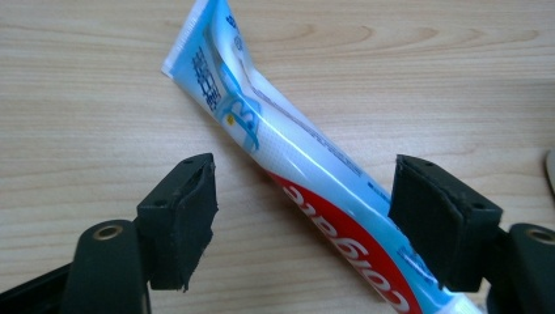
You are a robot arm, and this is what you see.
**Question:** Find how much deeper the spot at (83, 45) is than the glossy plastic toothpaste tube near (297, 157) in this image.
**Answer:** roughly 5.2 centimeters

**Question:** Find how much deeper the spot at (469, 32) is than the light wooden table near (84, 98) in this image.
**Answer:** roughly 4.9 centimeters

**Question:** In terms of depth, which comes first from the camera: the spot at (87, 118) or the spot at (411, 211)?
**Answer:** the spot at (411, 211)

**Question:** Estimate how far from the lens the spot at (337, 115) is.
**Answer:** roughly 17.4 centimeters

**Question:** How far would I have to move to get from the light wooden table near (84, 98) to the glossy plastic toothpaste tube near (297, 157) in a straight line?
**Answer:** roughly 13.0 centimeters

**Question:** Looking at this photo, what's the depth of the spot at (211, 143)?
**Answer:** roughly 16.0 centimeters

